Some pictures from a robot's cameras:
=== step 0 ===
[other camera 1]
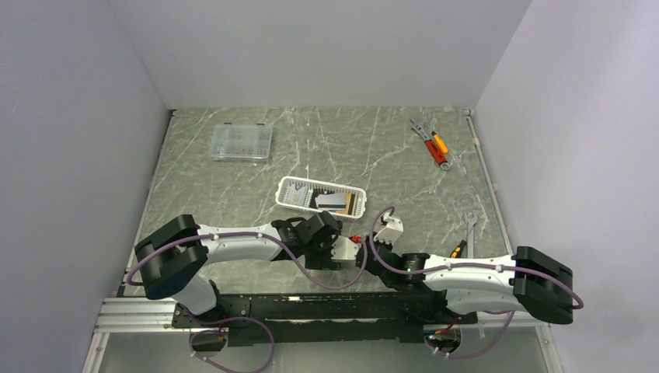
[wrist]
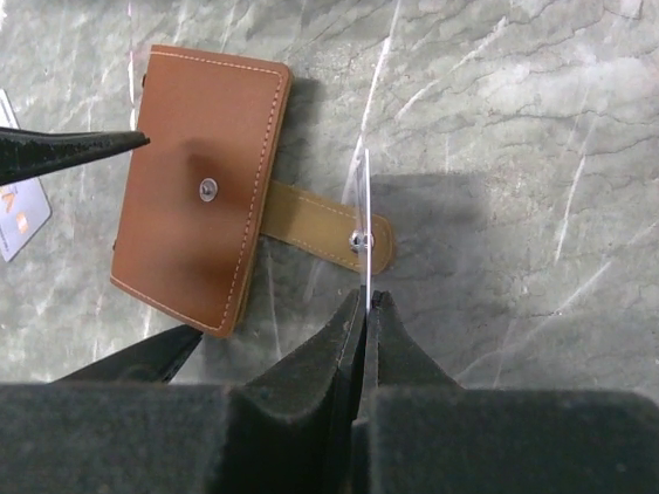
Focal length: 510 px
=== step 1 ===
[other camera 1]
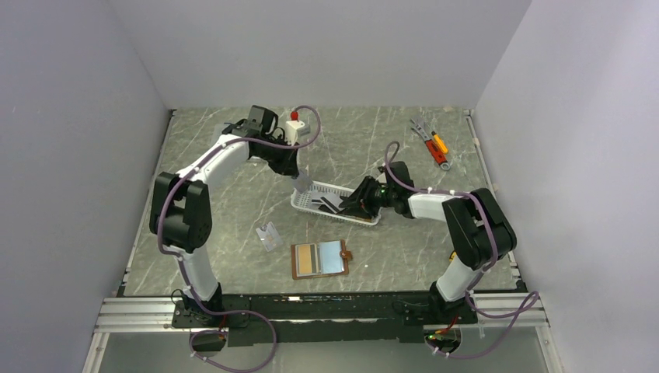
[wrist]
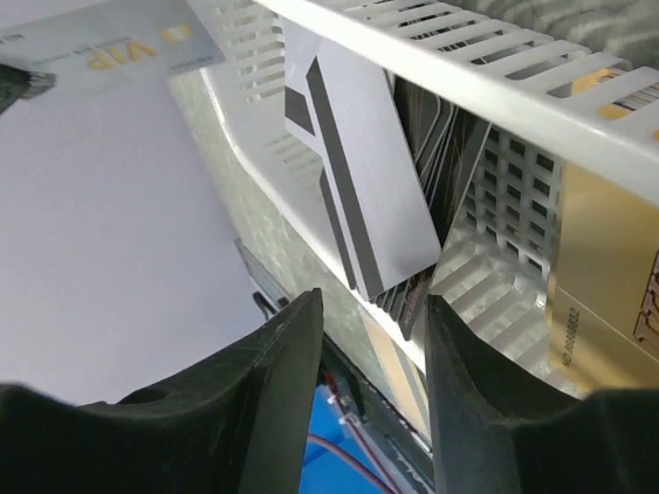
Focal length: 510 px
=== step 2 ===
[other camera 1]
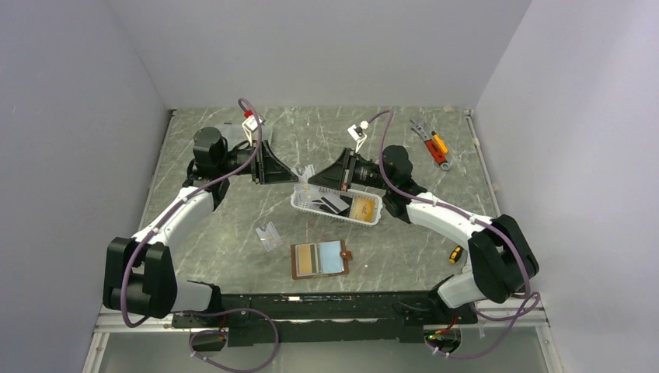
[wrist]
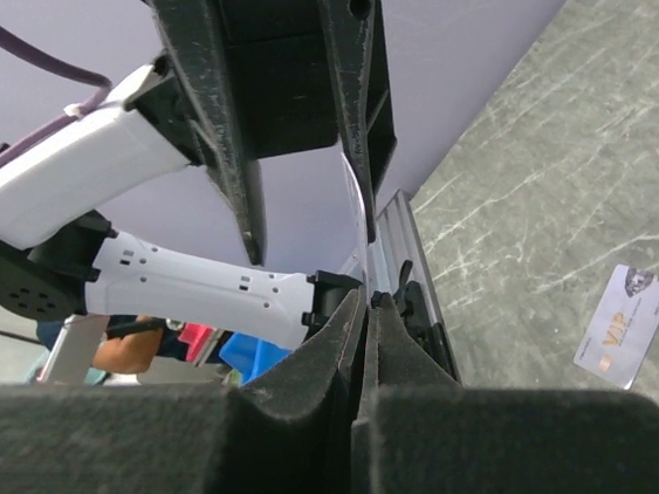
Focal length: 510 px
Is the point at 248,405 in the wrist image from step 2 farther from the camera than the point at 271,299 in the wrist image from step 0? No.
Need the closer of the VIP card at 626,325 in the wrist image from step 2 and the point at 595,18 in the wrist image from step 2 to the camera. VIP card at 626,325 in the wrist image from step 2
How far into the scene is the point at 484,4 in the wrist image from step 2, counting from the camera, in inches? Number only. 24
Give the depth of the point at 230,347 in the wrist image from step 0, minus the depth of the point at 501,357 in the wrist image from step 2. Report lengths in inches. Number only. -9
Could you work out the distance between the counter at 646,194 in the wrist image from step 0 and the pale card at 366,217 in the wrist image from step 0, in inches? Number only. 3
